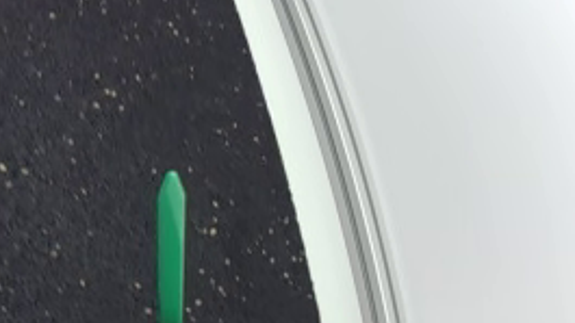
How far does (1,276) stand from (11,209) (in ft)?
0.187

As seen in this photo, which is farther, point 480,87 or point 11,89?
point 480,87

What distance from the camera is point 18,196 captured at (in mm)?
359

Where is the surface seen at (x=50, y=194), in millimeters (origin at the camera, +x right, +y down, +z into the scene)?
(-197, 26, 379)

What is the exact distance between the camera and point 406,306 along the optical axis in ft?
1.929

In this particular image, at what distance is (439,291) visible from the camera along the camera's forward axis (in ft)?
1.827

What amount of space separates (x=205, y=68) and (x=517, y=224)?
376 mm

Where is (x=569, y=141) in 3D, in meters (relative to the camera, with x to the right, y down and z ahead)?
(0.284, -0.025, 0.434)

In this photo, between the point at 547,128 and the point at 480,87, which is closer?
the point at 547,128

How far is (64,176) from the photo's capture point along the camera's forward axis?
0.391m

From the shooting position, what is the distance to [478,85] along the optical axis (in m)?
0.507

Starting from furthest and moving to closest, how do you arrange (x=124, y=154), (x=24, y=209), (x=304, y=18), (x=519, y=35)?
(x=304, y=18) > (x=519, y=35) > (x=124, y=154) > (x=24, y=209)

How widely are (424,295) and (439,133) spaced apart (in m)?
0.194

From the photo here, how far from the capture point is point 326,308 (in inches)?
21.79

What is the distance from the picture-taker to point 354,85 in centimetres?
63.9

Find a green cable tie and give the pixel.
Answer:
(170, 252)

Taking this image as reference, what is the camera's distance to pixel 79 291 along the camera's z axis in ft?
1.208

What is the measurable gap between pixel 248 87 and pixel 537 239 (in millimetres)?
360
